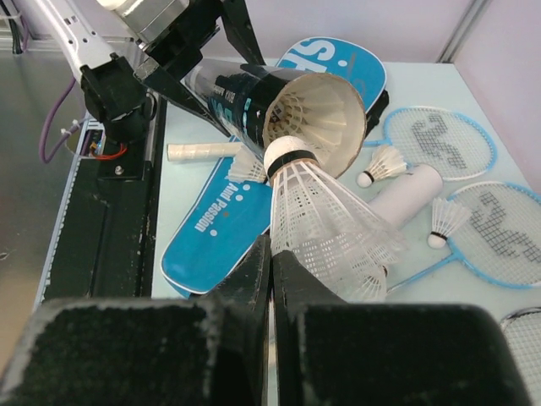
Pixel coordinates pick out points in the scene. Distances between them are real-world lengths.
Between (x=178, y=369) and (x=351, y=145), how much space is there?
0.193 m

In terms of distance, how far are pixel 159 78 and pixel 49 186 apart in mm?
379

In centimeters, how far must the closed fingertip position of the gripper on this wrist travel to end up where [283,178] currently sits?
3.0

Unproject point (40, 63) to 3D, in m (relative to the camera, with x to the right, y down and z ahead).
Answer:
(-0.490, -0.296, 0.686)

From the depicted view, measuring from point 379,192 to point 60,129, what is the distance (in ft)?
1.903

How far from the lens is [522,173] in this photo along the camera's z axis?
66.4 centimetres

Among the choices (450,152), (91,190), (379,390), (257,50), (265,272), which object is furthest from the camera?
(450,152)

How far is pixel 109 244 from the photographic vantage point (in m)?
0.488

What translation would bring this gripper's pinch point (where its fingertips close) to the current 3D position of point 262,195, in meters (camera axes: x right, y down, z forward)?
(-0.018, -0.032, 0.404)

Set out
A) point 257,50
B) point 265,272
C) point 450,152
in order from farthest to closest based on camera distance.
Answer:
1. point 450,152
2. point 257,50
3. point 265,272

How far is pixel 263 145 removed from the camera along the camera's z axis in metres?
0.189

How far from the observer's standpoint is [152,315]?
0.110 ft

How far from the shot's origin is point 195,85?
373mm

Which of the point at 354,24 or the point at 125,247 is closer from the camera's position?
the point at 125,247

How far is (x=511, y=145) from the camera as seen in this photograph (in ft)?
2.280

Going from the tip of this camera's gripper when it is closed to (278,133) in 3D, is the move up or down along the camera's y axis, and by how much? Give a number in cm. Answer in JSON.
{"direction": "up", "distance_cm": 6.7}

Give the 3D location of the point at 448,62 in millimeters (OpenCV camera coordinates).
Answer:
(464, -380, 872)

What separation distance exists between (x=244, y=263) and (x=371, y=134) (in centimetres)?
61.9

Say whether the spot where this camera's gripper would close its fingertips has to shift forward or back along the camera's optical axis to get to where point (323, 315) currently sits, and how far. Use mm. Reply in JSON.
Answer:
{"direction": "back", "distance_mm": 116}

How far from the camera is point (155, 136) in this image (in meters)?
0.613

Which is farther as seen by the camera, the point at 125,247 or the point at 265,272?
the point at 125,247

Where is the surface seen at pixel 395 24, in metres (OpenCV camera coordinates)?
(0.295, -0.439, 0.799)

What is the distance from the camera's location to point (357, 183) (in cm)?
59.2

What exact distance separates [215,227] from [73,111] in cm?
38.2

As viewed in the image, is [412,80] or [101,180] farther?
[412,80]

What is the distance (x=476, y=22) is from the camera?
30.56 inches

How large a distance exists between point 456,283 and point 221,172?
1.378 feet
